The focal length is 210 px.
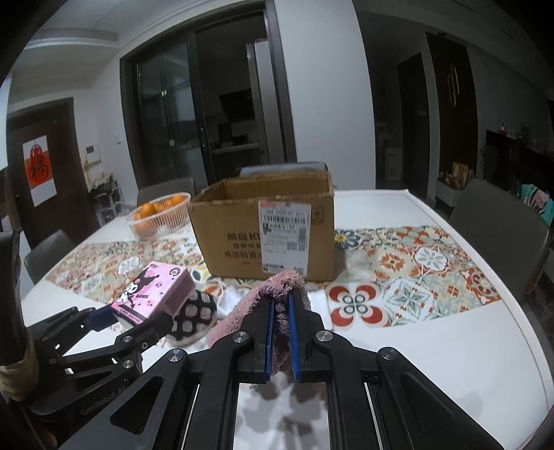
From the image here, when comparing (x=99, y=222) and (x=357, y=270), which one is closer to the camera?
(x=357, y=270)

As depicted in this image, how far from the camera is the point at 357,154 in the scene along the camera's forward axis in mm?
1365

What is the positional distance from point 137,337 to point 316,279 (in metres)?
0.280

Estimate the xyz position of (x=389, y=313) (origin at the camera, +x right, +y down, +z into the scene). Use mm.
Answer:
(155, 106, 261)

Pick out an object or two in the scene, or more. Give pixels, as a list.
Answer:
- pink towel [242,312]

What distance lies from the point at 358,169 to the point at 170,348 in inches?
59.93

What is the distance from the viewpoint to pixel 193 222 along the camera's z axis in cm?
33.1

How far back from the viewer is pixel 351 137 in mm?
1313

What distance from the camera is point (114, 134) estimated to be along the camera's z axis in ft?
4.764

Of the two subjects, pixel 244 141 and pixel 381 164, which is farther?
pixel 244 141

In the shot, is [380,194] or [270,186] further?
[380,194]

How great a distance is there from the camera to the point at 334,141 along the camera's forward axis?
1345mm

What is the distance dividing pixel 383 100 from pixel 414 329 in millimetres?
3671

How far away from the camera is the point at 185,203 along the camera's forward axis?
63.4cm

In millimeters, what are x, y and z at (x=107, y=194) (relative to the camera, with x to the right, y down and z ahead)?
(-1696, -431, 1561)

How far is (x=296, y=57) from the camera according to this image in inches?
42.08

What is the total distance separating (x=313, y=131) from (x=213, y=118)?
269.5 cm

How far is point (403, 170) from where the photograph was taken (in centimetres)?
300.6
